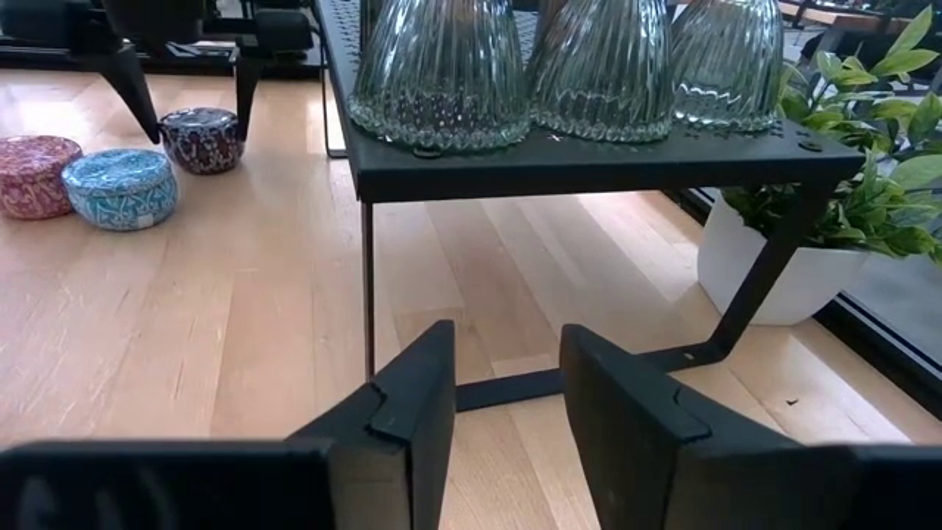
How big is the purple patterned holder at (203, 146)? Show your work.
Actual span: about 5.6 cm
Edges: (163, 145), (236, 137)
Span in the image = sqrt((236 - 163)^2 + (145 - 137)^2) = 73 px
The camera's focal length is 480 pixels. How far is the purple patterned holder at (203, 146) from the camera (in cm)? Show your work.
Depth = focal length * actual span / span in the image = 480 * 5.6 / 73 = 36.8 cm
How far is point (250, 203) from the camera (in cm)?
37.4
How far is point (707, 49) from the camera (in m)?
0.197
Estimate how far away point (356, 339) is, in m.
0.271
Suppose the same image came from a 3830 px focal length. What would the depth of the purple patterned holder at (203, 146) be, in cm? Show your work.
Depth = focal length * actual span / span in the image = 3830 * 5.6 / 73 = 293.8 cm
